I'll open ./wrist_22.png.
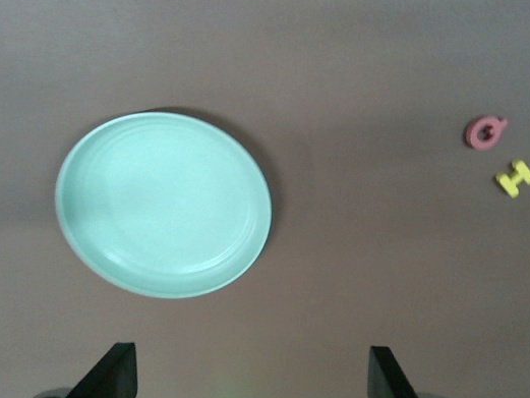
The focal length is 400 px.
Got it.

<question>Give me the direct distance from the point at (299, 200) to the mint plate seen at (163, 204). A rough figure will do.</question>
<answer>14 centimeters</answer>
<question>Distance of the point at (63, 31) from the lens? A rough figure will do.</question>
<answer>33 centimeters</answer>
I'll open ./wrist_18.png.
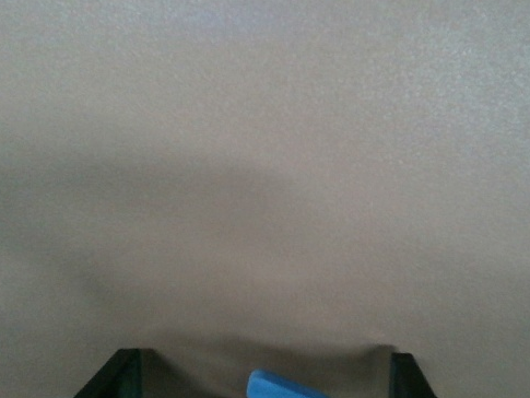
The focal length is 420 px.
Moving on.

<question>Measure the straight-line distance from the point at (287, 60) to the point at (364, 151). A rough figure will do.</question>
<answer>4 centimeters</answer>
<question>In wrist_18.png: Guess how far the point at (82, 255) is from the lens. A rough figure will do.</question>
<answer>14 centimeters</answer>
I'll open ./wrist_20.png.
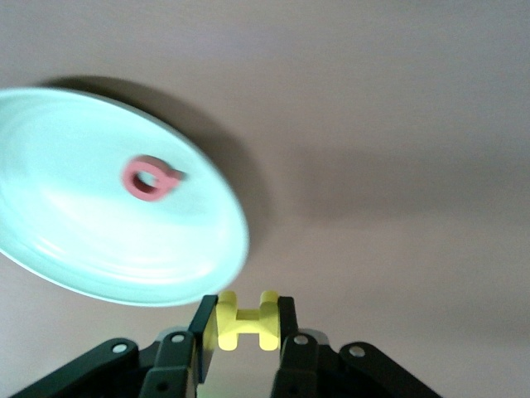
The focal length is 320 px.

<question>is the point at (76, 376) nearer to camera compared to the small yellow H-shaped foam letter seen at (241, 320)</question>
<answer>yes</answer>
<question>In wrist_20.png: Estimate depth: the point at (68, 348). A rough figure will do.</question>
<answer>43 centimeters</answer>
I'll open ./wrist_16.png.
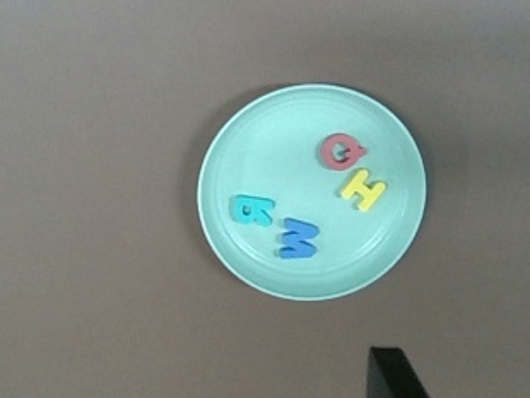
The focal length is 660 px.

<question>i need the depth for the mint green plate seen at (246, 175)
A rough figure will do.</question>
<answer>60 centimeters</answer>
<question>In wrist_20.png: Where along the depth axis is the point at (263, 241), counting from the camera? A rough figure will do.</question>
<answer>27 centimeters</answer>
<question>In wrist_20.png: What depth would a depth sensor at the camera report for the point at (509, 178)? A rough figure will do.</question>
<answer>21 centimeters</answer>
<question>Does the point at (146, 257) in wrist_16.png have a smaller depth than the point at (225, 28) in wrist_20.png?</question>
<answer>no</answer>
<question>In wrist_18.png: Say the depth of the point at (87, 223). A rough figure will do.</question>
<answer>14 centimeters</answer>
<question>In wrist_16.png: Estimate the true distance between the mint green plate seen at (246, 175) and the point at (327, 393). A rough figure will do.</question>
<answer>24 centimeters</answer>
